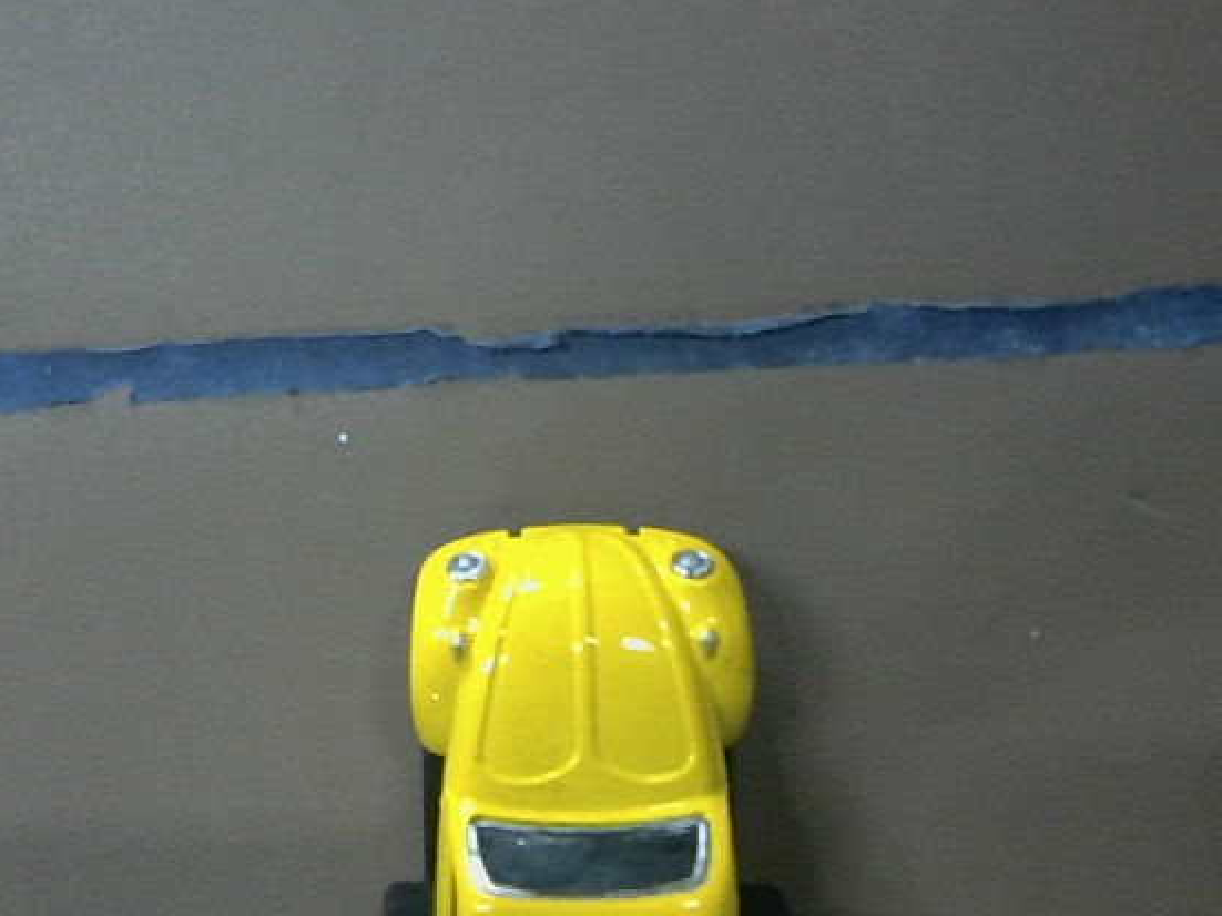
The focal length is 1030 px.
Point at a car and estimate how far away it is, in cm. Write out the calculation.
Pixel: (584, 650)
Opposite edges: (413, 719), (746, 719)
Span in pixels = 746 - 413 = 333 px
Actual span ≈ 4.4 cm
Distance = focal length × actual span / span in pixels = 1030 × 4.4 / 333 = 13.6 cm
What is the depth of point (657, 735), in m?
0.122
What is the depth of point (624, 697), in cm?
12.4
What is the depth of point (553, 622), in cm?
13.0
